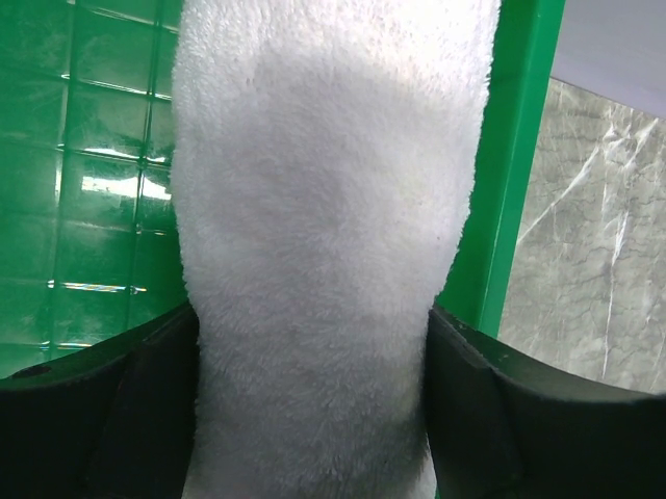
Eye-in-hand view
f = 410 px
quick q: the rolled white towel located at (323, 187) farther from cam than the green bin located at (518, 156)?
no
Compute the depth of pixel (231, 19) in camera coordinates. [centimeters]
9.1 cm
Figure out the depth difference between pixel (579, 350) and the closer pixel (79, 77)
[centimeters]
9.4 cm
